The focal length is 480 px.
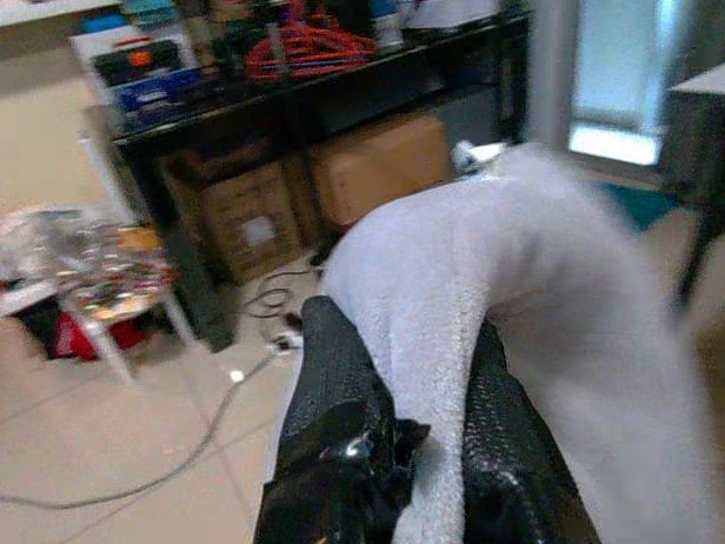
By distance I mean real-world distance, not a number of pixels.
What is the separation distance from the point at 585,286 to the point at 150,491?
1.214 metres

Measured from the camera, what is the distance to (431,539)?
0.056 metres

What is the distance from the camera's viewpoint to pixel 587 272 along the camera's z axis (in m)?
0.105

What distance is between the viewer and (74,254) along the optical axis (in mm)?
1160

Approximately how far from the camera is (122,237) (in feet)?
4.309

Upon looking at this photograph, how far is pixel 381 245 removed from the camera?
0.266 ft

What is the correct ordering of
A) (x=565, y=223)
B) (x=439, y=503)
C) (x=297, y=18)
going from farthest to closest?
(x=297, y=18), (x=565, y=223), (x=439, y=503)

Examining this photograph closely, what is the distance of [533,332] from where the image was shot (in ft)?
0.364

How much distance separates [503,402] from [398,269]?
0.024m

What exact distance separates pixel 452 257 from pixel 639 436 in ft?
0.259

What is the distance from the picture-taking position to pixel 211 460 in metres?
1.116

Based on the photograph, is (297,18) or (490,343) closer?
(490,343)

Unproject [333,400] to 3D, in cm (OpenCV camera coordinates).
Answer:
(-0.4, 1.7, 6.3)

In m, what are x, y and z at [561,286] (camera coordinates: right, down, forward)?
(0.043, 0.003, 0.103)

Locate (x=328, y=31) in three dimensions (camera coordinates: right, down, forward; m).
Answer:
(-0.077, -0.549, 1.090)

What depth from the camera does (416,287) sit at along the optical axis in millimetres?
70

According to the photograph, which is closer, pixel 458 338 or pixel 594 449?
pixel 458 338

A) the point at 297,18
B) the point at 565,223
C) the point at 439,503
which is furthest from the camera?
the point at 297,18

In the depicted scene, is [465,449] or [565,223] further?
[565,223]

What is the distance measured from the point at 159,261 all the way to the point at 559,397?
1317 millimetres

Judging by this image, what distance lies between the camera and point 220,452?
44.44 inches

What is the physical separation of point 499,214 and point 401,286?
0.090 ft

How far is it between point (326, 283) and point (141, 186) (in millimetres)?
1205
